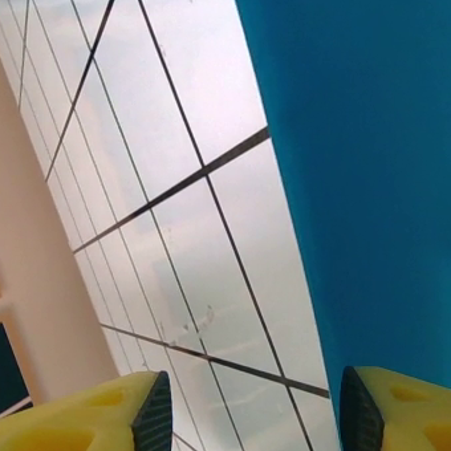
Prompt: For this image, determine the depth of the teal paper @ (418, 9). Roughly is fine.
Response: Roughly 3 in from the viewpoint.

Prompt: Should the hand be moved left or right to match up with the teal paper @ (418, 9)?
Response: Right, as far as I can tell.

